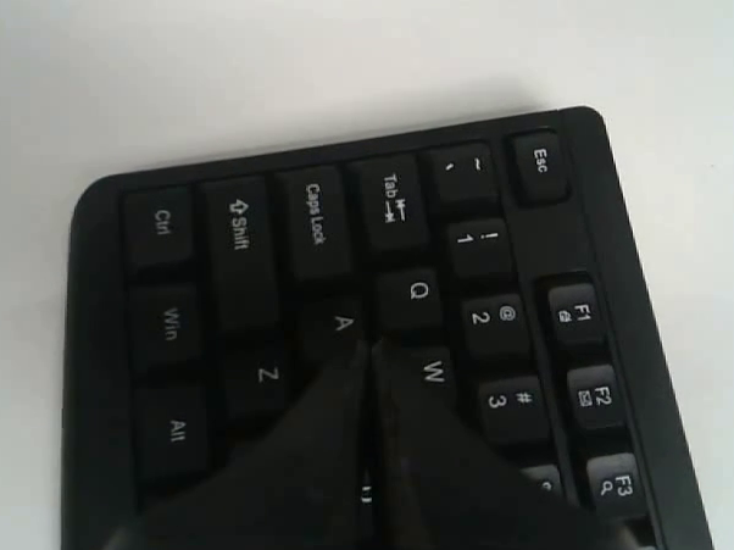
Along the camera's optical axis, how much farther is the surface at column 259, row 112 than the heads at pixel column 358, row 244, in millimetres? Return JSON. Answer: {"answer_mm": null}
Camera distance of the surface at column 120, row 350, in millimetres? Return JSON. Answer: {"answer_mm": 140}
how far away is the surface at column 101, row 304 from the surface at column 66, row 522
(in millimetres) Return JSON. Answer: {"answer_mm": 49}
Checking: how far is the keyboard at pixel column 277, row 242 from my camera right now, in millimetres? Return JSON. Answer: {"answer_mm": 142}
